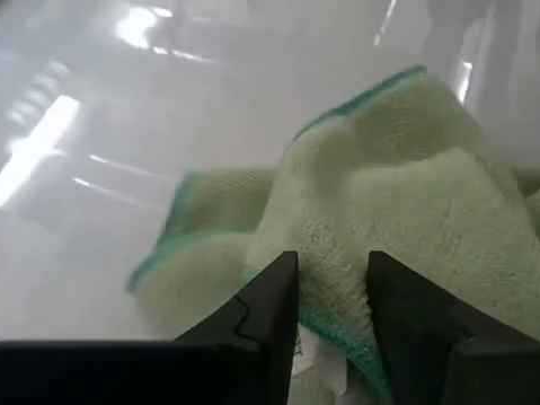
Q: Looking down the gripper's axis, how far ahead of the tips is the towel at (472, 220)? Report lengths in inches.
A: 0.6 in more.
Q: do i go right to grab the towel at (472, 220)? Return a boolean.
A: True
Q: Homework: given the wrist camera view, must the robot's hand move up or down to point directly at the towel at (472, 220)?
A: The answer is up.
